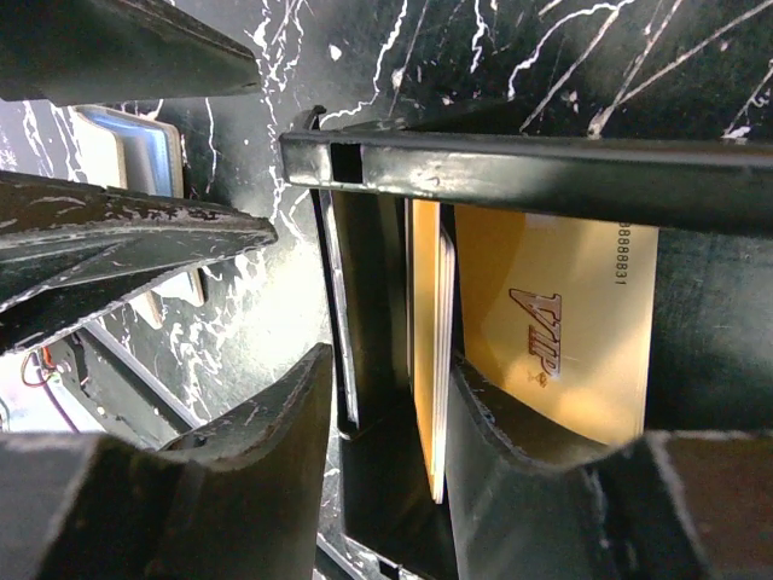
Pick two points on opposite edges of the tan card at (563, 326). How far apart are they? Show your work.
Physical span ≈ 5.4 cm
Edge pixels: (462, 318), (650, 334)
Apparent span = √((650 − 462)² + (334 − 318)²) = 189 px
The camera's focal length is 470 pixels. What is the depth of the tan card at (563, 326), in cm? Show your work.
Depth = focal length × physical span ÷ apparent span = 470 × 5.4 ÷ 189 = 13.4 cm
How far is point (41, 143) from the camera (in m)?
0.32
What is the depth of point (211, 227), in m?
0.12
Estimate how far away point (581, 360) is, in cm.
13.9
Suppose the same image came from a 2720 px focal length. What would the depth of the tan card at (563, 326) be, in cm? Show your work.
Depth = focal length × physical span ÷ apparent span = 2720 × 5.4 ÷ 189 = 77.7 cm
